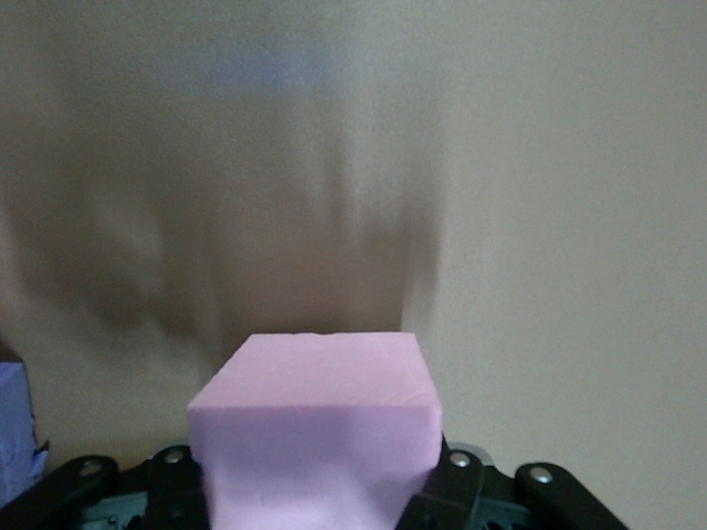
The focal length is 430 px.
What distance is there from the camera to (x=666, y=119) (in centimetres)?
16.1

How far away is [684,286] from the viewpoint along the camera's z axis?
0.19 m

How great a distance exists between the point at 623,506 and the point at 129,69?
1.001 ft

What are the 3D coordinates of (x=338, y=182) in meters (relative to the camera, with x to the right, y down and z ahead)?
(-0.006, -0.030, 0.150)

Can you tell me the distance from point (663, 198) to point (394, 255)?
113 mm

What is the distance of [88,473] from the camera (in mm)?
104

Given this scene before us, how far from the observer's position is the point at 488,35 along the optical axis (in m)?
0.14

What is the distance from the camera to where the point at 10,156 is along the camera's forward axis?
0.431ft

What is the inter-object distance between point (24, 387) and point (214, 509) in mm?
97

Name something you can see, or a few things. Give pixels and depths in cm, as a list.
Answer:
- pink block (318,424): 10.7 cm

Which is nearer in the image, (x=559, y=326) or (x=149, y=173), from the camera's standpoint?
(x=149, y=173)

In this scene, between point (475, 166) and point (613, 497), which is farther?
point (613, 497)

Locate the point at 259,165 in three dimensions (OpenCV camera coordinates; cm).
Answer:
(-3.3, -3.5, 14.4)

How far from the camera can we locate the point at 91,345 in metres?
0.15

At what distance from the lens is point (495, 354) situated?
18.5 centimetres

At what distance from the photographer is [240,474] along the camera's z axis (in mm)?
110

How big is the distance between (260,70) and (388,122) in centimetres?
4.5
